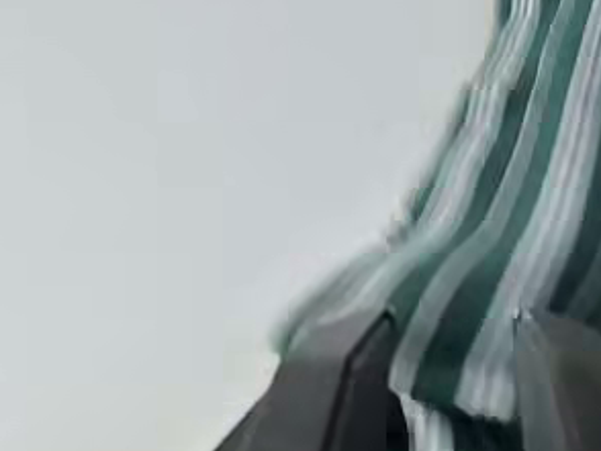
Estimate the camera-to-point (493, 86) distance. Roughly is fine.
I'd estimate 23 cm.

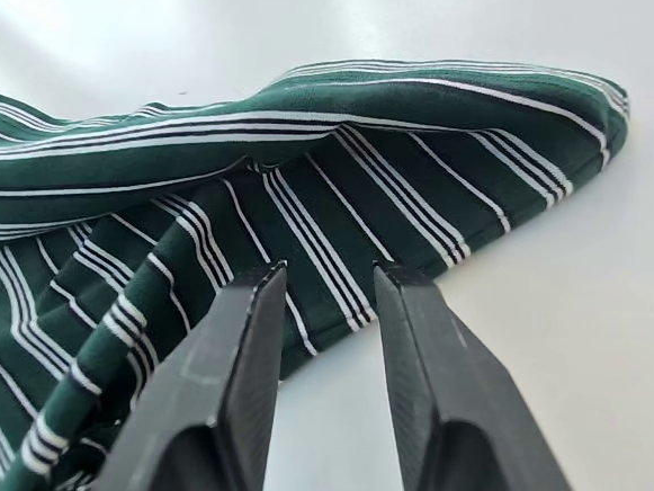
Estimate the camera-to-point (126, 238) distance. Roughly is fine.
I'd estimate 15 cm.

